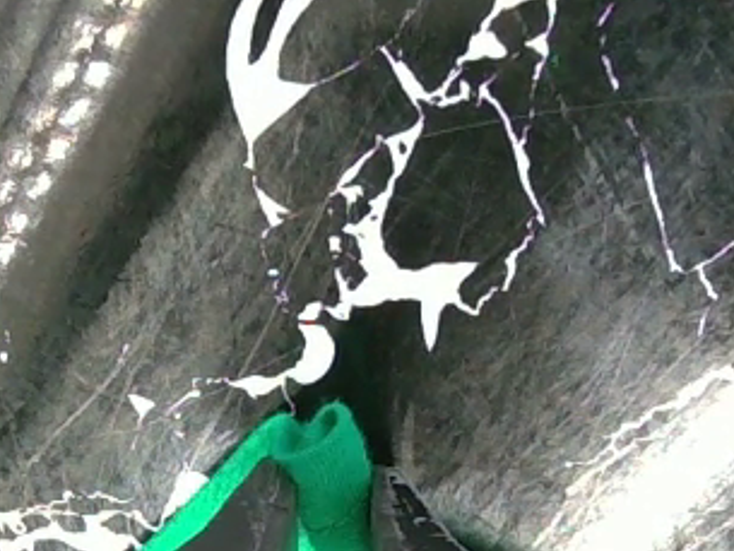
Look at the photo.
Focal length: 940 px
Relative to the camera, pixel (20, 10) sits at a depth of 126 millimeters.
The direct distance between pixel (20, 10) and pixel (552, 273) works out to 81 millimeters.
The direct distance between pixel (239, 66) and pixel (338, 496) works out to 66 millimeters.
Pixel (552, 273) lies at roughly 137 millimeters from the camera.
